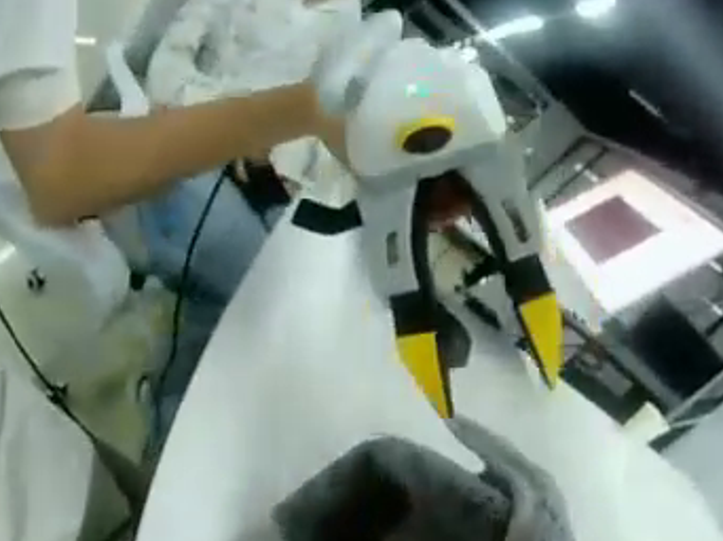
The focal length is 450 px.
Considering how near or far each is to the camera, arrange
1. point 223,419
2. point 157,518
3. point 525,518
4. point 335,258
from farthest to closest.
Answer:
point 335,258, point 223,419, point 157,518, point 525,518

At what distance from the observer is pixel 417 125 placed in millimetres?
189

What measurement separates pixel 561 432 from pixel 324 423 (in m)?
0.41

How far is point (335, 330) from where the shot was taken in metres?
0.39

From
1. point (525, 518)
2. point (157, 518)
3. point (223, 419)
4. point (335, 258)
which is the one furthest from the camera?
point (335, 258)

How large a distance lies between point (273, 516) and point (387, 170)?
183mm

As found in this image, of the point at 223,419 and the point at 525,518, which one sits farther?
the point at 223,419

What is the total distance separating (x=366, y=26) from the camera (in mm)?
205

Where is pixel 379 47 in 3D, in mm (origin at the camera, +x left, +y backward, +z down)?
(-1, -199, -107)

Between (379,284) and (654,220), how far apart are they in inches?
20.92

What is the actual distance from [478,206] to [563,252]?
0.48 meters

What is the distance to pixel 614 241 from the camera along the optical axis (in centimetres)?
58.5

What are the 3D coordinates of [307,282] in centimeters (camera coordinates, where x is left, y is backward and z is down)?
(5.1, -42.2, 1.0)

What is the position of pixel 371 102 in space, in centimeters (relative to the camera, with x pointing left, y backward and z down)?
(0.0, -18.8, -7.3)

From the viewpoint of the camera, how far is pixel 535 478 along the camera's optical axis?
10.4 centimetres

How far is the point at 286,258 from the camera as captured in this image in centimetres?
43.0

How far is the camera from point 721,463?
1757mm

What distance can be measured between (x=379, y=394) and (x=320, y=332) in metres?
0.07

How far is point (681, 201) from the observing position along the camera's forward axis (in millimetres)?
550

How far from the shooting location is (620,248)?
22.36 inches

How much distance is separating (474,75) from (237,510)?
0.781 ft

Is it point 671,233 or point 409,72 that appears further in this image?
point 671,233
